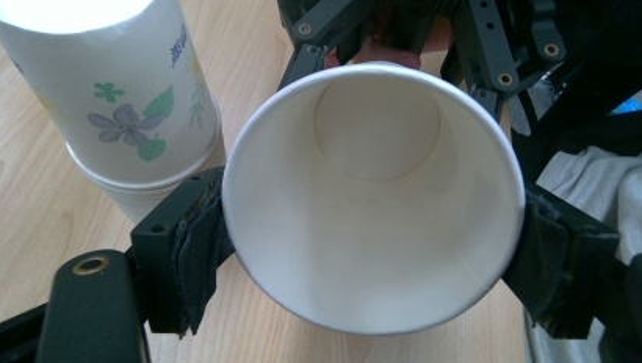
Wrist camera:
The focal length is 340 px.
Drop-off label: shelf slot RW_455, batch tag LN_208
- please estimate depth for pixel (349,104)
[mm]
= 144
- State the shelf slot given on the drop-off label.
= RW_455
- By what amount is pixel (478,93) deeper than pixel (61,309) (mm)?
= 69
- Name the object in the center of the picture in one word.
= Cup
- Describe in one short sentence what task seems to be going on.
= A gripper is picking up or stacking paper cups on a table.
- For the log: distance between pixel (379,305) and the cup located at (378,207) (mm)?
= 52
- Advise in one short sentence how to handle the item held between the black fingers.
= Grip it gently so its thin sides don't get crushed.
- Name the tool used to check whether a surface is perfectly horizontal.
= A spirit level
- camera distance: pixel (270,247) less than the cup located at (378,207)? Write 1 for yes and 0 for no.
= 1
